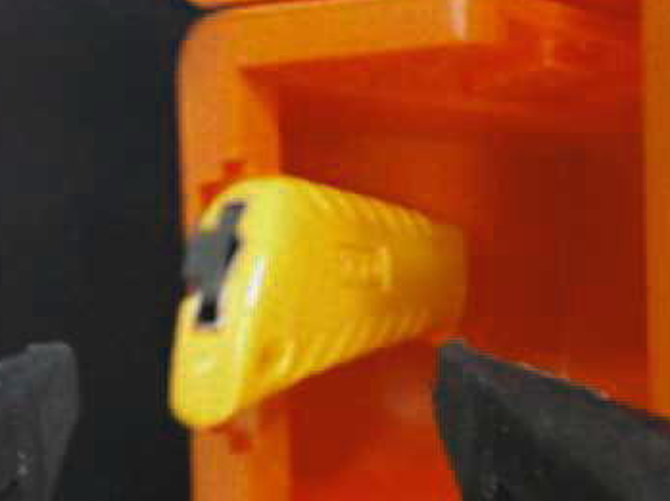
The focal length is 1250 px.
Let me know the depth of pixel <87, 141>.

About 14.9 in from the camera.

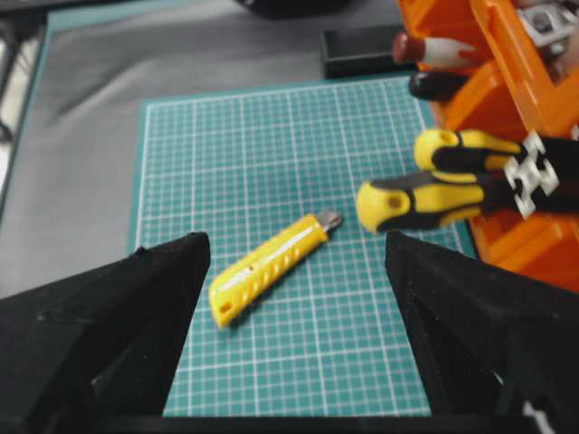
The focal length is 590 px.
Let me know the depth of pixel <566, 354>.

About 3.2 in from the camera.

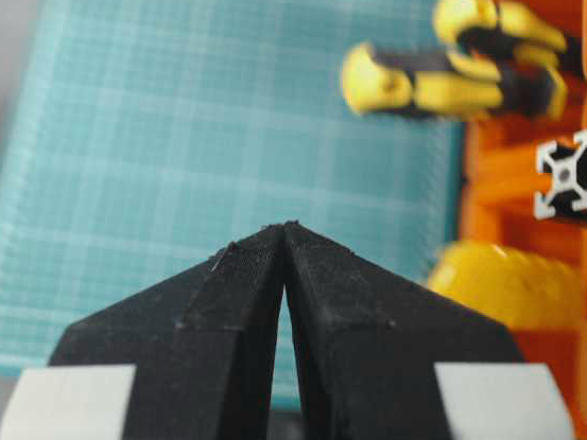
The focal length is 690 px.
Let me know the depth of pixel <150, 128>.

About 17.4 in from the camera.

